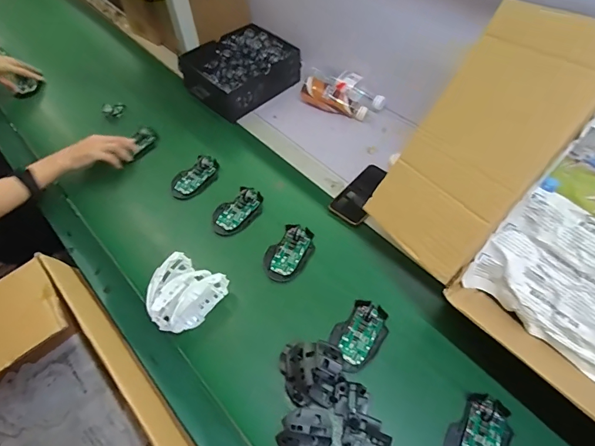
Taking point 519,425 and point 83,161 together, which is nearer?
point 519,425

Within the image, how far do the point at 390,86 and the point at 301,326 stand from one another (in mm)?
599

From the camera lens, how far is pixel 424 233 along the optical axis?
52.7cm

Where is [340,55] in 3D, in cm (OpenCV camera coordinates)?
(11.2, -43.2, 100.3)

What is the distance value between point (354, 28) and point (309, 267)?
59.6 cm

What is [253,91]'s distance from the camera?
35.31 inches

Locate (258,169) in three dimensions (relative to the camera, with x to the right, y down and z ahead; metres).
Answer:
(-0.086, -0.119, 0.863)

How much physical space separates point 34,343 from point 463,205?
609 millimetres

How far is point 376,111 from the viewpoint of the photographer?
929 millimetres

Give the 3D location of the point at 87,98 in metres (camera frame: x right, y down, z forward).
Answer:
(-0.606, -0.358, 1.122)

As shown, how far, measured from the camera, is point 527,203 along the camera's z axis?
521mm

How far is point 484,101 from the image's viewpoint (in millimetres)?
453

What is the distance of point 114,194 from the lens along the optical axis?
2.700 feet

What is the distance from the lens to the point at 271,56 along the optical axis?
0.933m

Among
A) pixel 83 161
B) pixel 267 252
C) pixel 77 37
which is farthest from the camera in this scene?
pixel 77 37

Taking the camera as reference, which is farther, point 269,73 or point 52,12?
point 52,12

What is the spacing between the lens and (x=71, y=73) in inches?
45.70

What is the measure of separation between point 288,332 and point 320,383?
0.188 m

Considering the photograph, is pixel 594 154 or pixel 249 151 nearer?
pixel 594 154

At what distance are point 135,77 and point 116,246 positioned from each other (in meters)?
0.624

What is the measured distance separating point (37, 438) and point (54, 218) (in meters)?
0.422

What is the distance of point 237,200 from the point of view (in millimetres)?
770

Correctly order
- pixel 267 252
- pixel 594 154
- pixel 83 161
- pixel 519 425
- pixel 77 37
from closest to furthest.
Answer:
1. pixel 594 154
2. pixel 519 425
3. pixel 267 252
4. pixel 83 161
5. pixel 77 37
